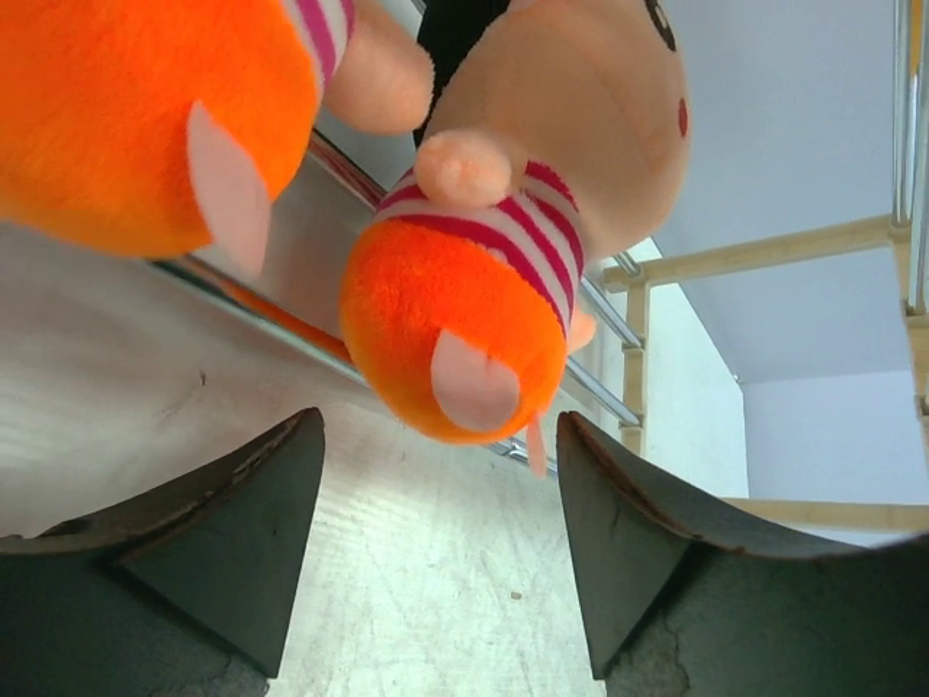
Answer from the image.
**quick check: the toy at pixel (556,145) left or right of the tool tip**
Confirmed: right.

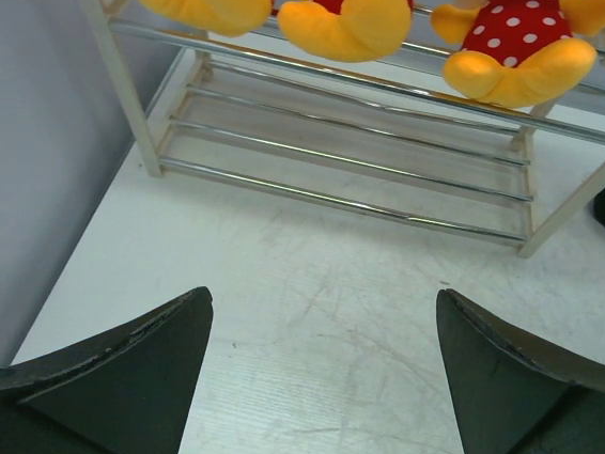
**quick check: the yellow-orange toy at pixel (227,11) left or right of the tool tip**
Confirmed: left.

